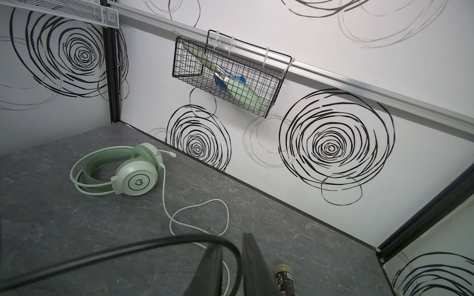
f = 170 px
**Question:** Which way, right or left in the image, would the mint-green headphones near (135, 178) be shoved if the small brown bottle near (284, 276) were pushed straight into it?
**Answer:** left

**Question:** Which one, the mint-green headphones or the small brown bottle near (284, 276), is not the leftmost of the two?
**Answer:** the small brown bottle

